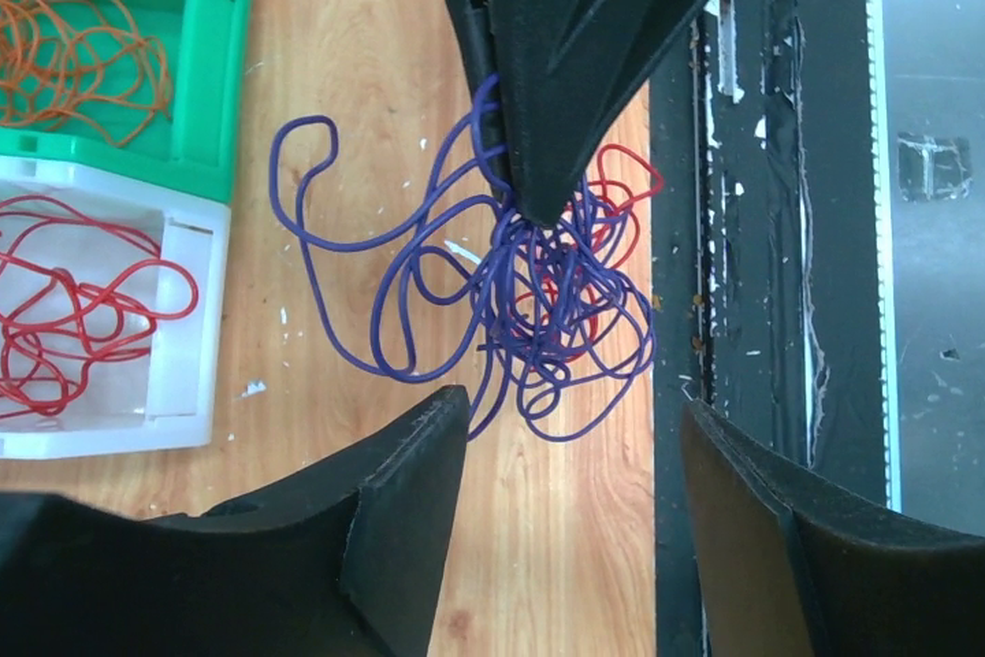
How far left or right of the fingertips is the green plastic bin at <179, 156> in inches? Left 7.5 inches.
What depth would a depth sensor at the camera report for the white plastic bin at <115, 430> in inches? 9.9 inches.
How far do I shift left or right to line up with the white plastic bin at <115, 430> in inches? Left 7.8 inches.
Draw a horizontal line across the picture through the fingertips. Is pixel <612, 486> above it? No.
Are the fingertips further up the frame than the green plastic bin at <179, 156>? No.
